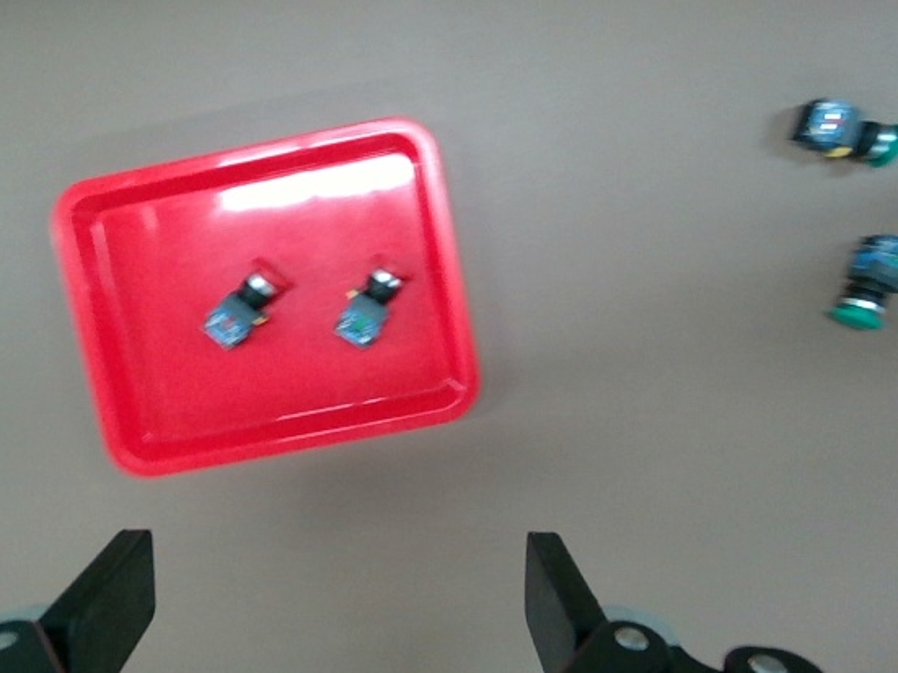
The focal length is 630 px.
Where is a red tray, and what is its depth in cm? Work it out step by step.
Location: (149, 382)
Opposite edges: (78, 338), (458, 262)
Span in the image = sqrt((458 - 78)^2 + (338 - 262)^2) = 388 px
Physical span: about 33.5 cm
Depth = focal length * physical span / span in the image = 630 * 33.5 / 388 = 54.4 cm
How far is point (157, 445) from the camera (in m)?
0.58
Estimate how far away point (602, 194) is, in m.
0.56
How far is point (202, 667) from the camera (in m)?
0.62
